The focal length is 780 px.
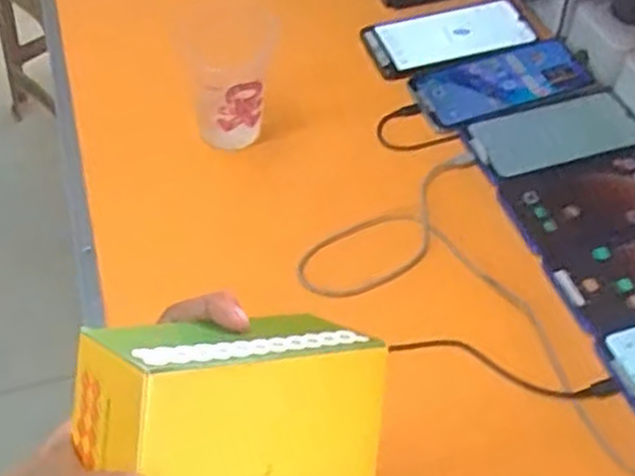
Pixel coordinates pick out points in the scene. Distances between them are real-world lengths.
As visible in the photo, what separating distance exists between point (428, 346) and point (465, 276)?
0.073 metres

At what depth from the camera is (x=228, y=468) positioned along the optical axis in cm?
30.6

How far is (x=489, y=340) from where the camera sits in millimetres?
598

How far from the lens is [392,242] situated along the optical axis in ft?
2.103

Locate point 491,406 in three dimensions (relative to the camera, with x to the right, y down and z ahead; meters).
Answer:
(0.122, 0.118, 0.565)

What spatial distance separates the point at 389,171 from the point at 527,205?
12.1 centimetres

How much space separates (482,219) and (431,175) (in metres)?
0.063

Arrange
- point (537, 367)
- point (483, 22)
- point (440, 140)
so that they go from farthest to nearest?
1. point (483, 22)
2. point (440, 140)
3. point (537, 367)

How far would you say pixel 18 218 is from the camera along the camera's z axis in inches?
78.24

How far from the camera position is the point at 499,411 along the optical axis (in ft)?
1.851

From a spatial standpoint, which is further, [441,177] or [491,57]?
[491,57]

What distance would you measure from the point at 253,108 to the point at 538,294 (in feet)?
0.913

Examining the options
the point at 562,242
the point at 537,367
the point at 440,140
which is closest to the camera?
the point at 537,367

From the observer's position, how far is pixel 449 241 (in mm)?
651

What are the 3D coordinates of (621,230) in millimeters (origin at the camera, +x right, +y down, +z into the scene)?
(247, -6, 653)

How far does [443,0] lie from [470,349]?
0.428 meters

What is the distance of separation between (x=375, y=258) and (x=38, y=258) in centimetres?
158.8

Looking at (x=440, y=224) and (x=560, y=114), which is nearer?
(x=440, y=224)

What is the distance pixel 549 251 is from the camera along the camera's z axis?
64.3cm

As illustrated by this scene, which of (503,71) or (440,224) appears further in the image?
(503,71)

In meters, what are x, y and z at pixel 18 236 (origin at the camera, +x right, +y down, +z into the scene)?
(-0.780, -0.002, 1.992)

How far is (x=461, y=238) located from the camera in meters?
0.652

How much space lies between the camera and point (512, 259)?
639mm
